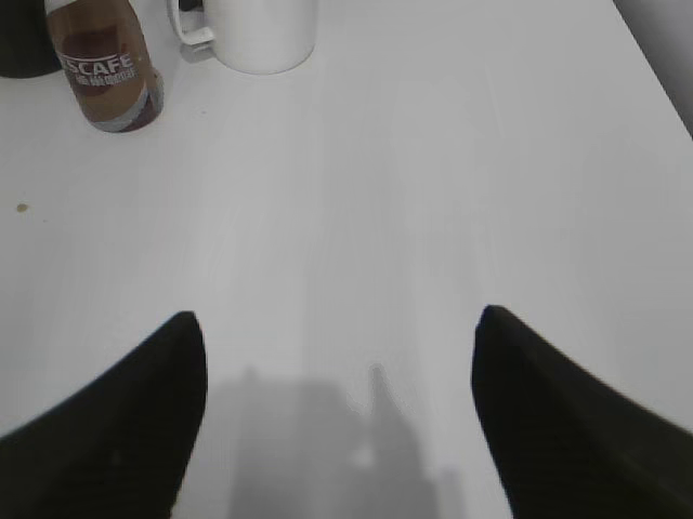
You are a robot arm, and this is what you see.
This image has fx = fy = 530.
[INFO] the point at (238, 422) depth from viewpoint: 11 inches.
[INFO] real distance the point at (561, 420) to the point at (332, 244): 11 inches.
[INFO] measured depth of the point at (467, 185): 16 inches.
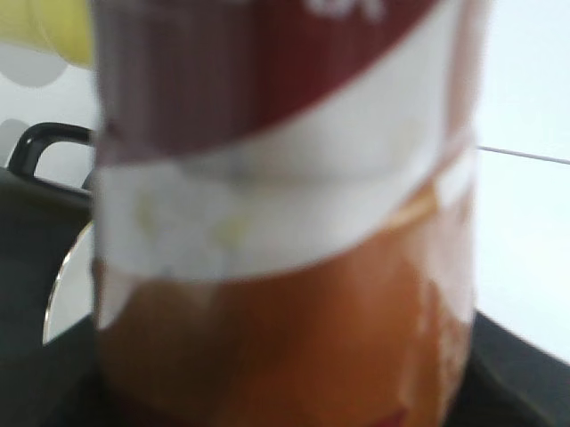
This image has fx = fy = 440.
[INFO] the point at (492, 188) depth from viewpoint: 14 inches.
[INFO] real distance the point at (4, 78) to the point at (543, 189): 15 inches.
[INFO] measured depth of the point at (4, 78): 9 inches.
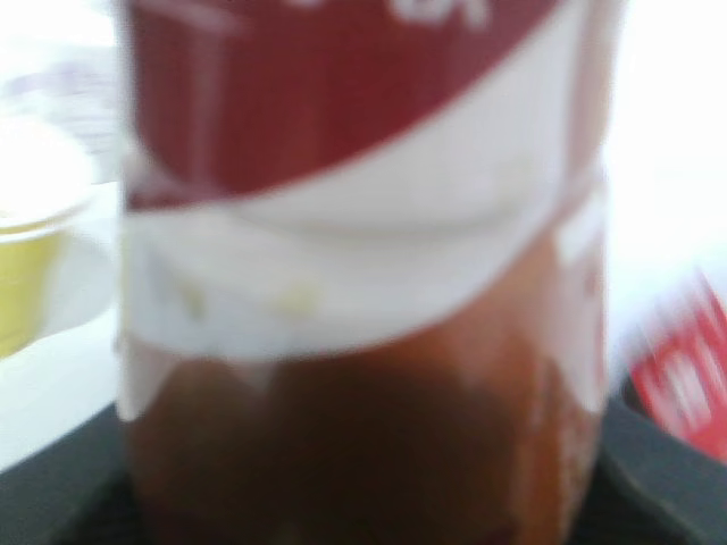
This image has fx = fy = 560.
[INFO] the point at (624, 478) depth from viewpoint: 3 inches.
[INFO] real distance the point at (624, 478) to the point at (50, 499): 3 inches.
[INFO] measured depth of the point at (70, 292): 11 inches.
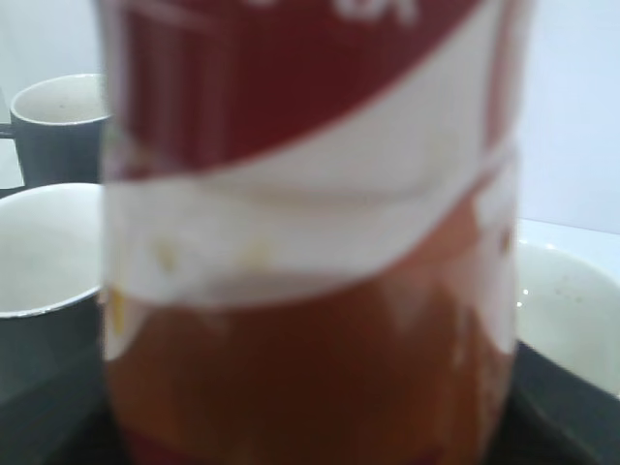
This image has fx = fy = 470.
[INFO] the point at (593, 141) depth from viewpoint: 14 inches.
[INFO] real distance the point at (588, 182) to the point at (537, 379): 14 inches.
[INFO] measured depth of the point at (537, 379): 3 inches.
